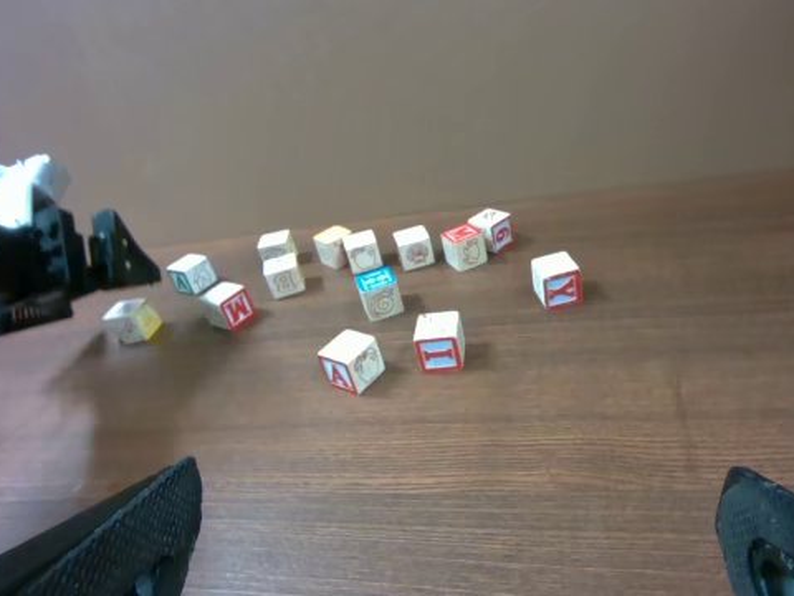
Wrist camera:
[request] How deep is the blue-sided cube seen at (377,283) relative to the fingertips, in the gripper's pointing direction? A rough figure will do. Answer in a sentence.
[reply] The forward offset of the blue-sided cube seen at (377,283) from the gripper's fingertips along the tool axis is 325 millimetres.
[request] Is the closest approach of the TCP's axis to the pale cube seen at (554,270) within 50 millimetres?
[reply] No.
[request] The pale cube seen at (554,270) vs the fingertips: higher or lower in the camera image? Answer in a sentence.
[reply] In the camera image, the pale cube seen at (554,270) appears higher than the fingertips.
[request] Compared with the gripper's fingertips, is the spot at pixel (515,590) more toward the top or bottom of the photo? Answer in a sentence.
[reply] The spot at pixel (515,590) is nearer the bottom of the photo than the gripper's fingertips.
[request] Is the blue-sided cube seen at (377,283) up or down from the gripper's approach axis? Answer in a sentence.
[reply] In the tool frame, the vertical direction toward the blue-sided cube seen at (377,283) is down.
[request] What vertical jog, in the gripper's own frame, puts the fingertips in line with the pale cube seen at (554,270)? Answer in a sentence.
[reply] For the arm to point straight at the pale cube seen at (554,270), its up/down shift in the end effector's frame is 78 millimetres down.
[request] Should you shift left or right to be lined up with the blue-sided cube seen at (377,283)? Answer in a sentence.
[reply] For alignment with the blue-sided cube seen at (377,283), the direction of travel is left.
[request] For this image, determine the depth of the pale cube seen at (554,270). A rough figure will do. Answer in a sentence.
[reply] The range from the camera to the pale cube seen at (554,270) is 402 millimetres.
